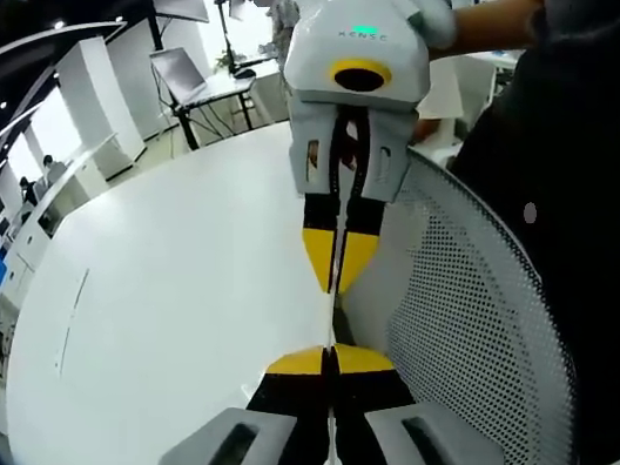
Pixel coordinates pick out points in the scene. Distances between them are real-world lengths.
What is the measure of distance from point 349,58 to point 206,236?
0.40m

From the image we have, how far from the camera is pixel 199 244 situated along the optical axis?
0.41 meters

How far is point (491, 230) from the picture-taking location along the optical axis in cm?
13.6

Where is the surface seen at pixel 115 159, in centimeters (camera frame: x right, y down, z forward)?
(-320.7, -118.5, 302.8)

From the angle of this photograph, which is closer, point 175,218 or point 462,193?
point 462,193

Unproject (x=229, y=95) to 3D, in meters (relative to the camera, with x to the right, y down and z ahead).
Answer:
(-0.265, -0.438, 0.688)

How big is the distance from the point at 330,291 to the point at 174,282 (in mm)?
306

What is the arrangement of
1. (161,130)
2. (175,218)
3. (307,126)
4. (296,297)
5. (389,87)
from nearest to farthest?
(389,87), (307,126), (296,297), (175,218), (161,130)

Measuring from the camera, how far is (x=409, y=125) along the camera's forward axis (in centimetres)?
13.7

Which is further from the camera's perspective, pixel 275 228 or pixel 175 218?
pixel 175 218

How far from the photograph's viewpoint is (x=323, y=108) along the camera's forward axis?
0.459ft

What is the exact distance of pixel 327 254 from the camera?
0.16m

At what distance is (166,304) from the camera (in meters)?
0.33

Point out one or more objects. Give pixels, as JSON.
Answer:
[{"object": "resealable bag", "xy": [331, 305]}]

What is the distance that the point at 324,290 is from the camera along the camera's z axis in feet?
0.56

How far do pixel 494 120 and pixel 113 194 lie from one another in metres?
1.08

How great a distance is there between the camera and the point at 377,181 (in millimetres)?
149

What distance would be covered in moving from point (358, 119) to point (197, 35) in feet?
14.95
